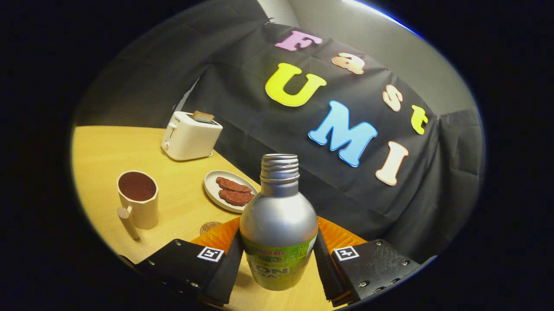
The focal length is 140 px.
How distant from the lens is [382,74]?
2.037ft

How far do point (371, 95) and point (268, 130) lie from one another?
0.686 metres

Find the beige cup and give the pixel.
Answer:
(137,199)

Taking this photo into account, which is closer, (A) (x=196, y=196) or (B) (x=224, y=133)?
(A) (x=196, y=196)

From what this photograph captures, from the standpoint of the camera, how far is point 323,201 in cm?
72.0

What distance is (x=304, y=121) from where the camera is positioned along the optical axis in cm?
70.9

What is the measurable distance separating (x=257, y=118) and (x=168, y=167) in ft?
1.761

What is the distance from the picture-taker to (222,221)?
0.973ft

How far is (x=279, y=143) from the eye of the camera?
732 mm

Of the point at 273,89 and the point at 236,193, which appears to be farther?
the point at 273,89

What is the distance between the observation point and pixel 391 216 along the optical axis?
62.7 centimetres

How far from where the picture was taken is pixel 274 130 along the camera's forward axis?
0.731 meters

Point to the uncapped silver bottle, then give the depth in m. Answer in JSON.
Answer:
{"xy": [278, 224], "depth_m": 0.086}

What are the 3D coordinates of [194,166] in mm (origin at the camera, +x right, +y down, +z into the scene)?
(-316, 21, 450)

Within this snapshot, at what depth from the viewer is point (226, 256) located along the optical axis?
0.222 feet

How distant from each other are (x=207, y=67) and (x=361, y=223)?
1.674 m

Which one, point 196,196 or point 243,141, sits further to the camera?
point 243,141

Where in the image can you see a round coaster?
(210,227)

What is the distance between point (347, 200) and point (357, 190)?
0.086m

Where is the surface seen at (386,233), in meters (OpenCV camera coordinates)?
(0.645, 0.503, 0.567)
